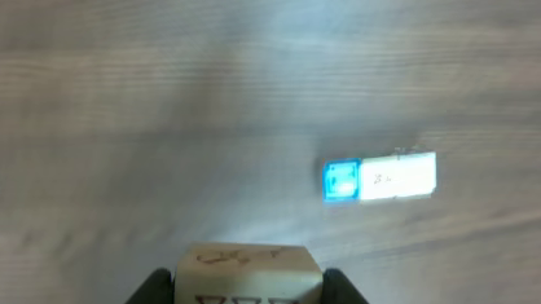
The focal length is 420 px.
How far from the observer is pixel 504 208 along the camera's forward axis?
0.397m

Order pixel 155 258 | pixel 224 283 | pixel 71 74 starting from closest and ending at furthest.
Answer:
pixel 224 283 → pixel 71 74 → pixel 155 258

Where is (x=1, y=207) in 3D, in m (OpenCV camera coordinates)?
(-0.245, 0.051, 0.366)

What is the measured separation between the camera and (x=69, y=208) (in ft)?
1.214

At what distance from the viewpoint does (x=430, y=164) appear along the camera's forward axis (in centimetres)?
35.1

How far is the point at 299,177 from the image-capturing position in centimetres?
37.8

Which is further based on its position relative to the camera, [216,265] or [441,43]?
[441,43]

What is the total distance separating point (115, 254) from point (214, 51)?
20.6 cm

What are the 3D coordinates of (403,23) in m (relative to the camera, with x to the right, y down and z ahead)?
(0.110, -0.107, 0.356)

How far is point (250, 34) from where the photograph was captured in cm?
34.9

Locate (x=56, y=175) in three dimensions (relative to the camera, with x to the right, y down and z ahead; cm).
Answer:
(-19.2, 2.1, 36.3)

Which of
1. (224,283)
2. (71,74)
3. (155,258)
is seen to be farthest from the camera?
(155,258)

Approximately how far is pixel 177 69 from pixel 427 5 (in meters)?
0.215

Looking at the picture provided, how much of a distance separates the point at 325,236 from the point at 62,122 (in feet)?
0.838

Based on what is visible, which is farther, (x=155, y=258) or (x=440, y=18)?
(x=155, y=258)

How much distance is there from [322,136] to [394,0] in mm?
127

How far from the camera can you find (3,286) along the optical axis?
15.02 inches

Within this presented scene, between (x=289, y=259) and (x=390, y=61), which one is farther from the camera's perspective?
(x=390, y=61)

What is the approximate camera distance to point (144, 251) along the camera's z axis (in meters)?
0.384

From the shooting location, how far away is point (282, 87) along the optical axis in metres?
0.360

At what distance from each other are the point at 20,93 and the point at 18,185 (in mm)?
83

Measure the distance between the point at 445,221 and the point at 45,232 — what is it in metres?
0.367

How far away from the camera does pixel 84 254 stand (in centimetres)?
38.0
